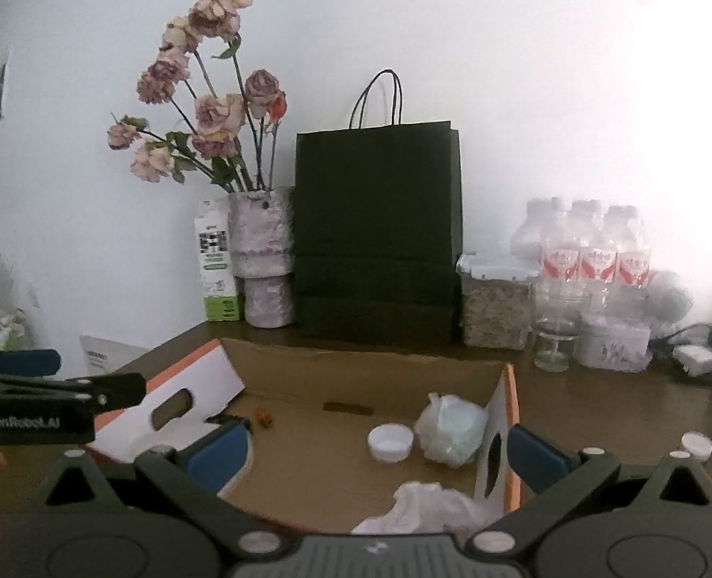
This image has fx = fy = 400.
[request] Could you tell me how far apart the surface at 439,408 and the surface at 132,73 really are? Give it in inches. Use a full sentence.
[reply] The Euclidean distance from the surface at 439,408 to the surface at 132,73 measures 42.3 in.
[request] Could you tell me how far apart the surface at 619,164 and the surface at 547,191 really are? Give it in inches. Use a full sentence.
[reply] The Euclidean distance from the surface at 619,164 to the surface at 547,191 measures 5.3 in.
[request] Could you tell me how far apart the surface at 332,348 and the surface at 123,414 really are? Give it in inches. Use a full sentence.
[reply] The Euclidean distance from the surface at 332,348 to the surface at 123,414 measures 13.8 in.
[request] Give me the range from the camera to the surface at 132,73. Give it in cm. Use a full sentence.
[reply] The camera sees the surface at 132,73 at a depth of 82.0 cm.
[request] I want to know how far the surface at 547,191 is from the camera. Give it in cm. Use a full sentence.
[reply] Looking through the camera, the surface at 547,191 is about 57.5 cm away.
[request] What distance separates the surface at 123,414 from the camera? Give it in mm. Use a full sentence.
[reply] From the viewpoint of this photo, the surface at 123,414 is 304 mm away.
